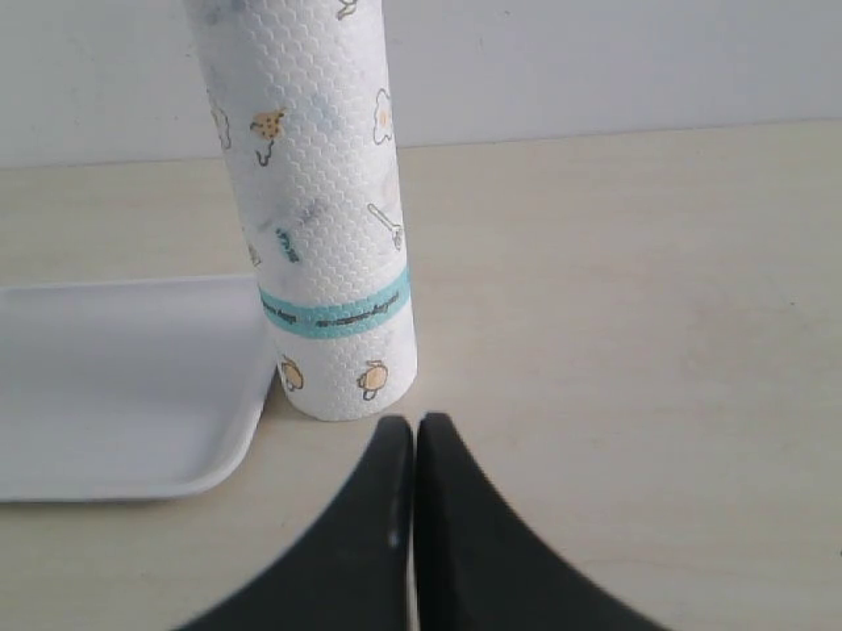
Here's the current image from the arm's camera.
### How far should I advance the hand so its fingertips are level with the tray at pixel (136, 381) (millimeters)? Digits only.
261

### In a straight line, how far is the paper towel roll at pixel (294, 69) from the fingertips (millimeters)? Digits only.
188

### Need the left-right offset of the tray wrt the fingertips. (in millimeters)
left: 173

